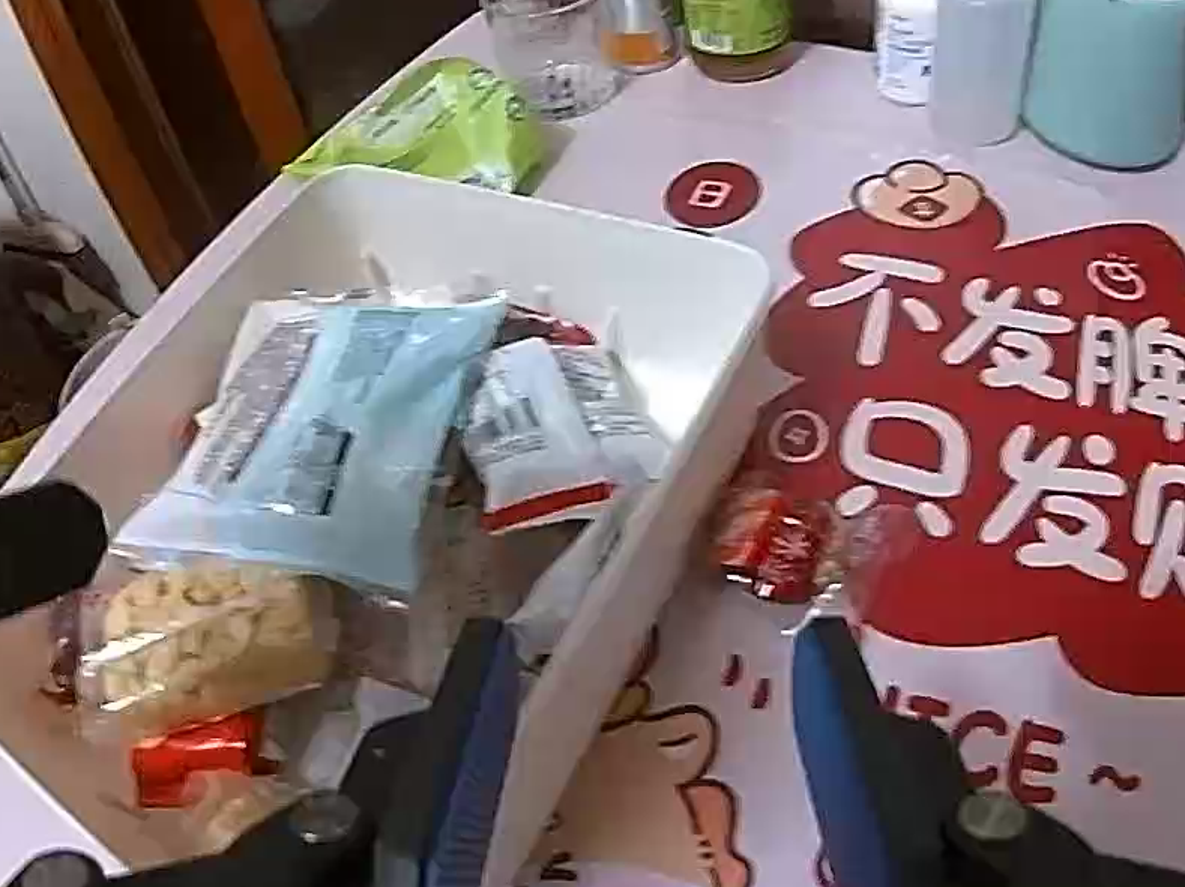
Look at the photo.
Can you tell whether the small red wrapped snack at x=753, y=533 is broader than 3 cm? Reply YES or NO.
YES
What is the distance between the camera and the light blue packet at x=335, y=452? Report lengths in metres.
Looks like 0.330 m.
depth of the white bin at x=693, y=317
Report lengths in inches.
15.8 in.
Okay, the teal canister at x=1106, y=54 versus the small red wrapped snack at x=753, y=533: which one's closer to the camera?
The small red wrapped snack is closer.
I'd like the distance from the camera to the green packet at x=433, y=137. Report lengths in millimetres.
I'd say 521 mm.
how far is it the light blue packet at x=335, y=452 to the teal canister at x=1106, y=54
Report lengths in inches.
18.3 in or so.
